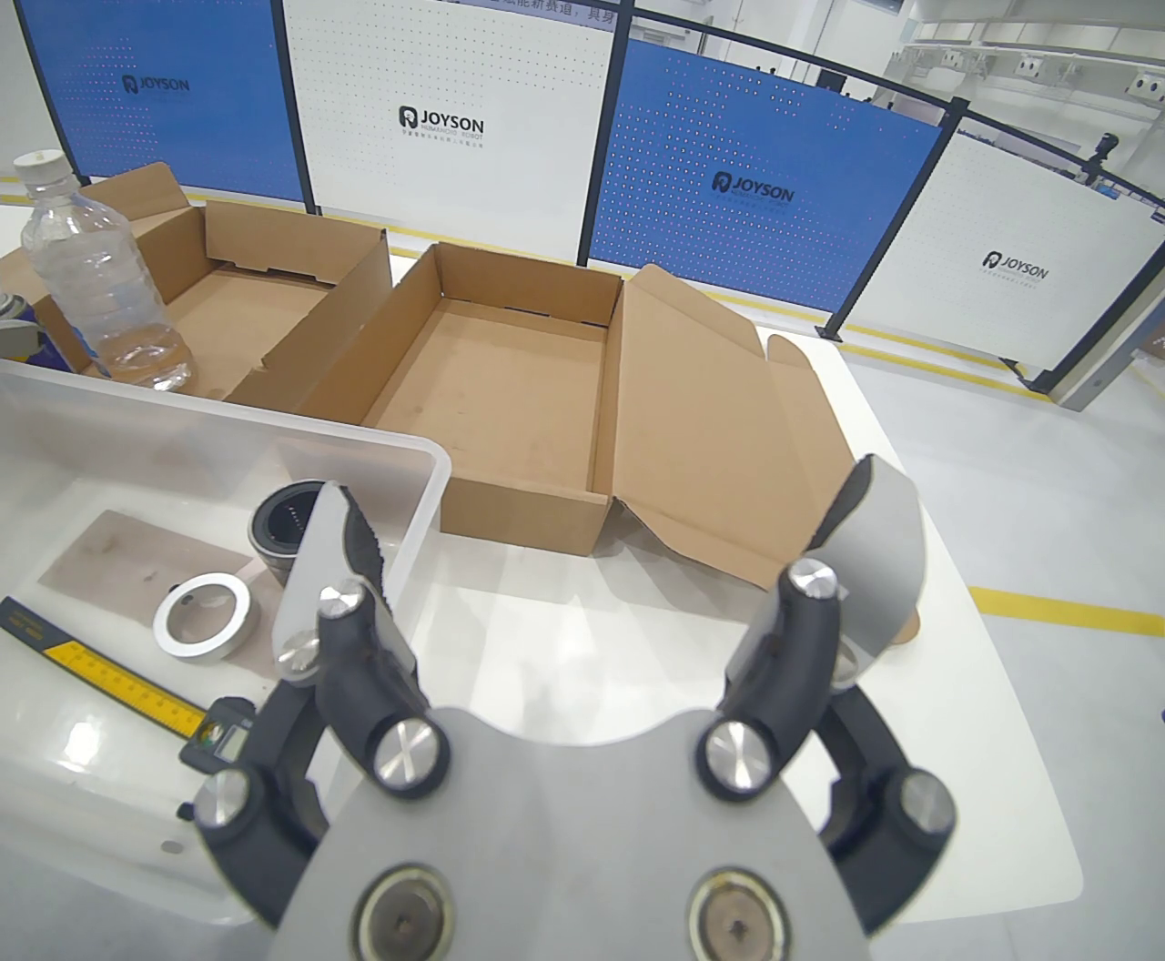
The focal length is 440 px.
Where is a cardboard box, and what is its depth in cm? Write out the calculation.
Location: (568, 391)
Opposite edges: (274, 351), (849, 450)
Size in the image = sqrt((849 - 274)^2 + (450 - 351)^2) = 583 px
Real size: about 52.8 cm
Depth = focal length * real size / size in the image = 440 * 52.8 / 583 = 39.8 cm
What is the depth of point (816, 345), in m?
0.580
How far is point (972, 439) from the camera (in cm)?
191.6
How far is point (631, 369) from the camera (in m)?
0.369
